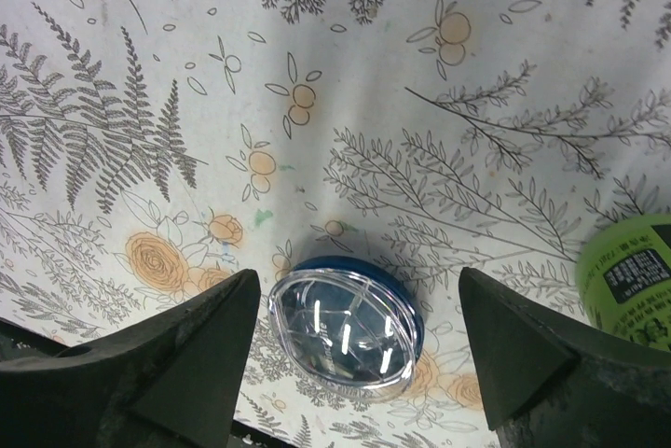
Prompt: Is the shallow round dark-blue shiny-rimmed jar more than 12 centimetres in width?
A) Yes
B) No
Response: B

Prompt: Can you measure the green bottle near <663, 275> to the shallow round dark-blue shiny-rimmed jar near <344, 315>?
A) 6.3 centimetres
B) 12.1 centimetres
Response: B

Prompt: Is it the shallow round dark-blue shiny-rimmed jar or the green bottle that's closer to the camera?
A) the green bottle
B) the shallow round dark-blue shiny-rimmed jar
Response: A

